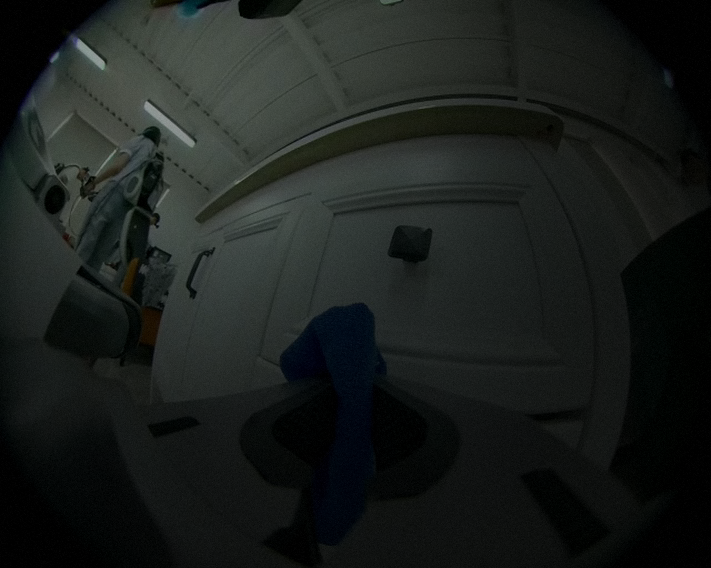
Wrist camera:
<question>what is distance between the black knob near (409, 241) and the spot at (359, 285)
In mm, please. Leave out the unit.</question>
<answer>55</answer>
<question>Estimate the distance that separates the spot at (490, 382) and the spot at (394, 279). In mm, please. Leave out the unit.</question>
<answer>100</answer>
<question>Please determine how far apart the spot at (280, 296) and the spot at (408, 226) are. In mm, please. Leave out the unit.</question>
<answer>141</answer>
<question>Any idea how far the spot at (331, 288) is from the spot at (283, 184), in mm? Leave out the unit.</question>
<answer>262</answer>
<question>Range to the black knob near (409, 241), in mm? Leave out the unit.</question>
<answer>119</answer>
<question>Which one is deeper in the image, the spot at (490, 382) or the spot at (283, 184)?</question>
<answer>spot at (283, 184)</answer>
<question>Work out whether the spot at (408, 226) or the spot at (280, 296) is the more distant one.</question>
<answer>spot at (280, 296)</answer>
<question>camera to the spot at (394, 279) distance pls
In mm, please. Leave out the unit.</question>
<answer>134</answer>
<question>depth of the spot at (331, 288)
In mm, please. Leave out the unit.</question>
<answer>153</answer>
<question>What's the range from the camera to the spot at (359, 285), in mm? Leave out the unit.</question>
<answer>143</answer>
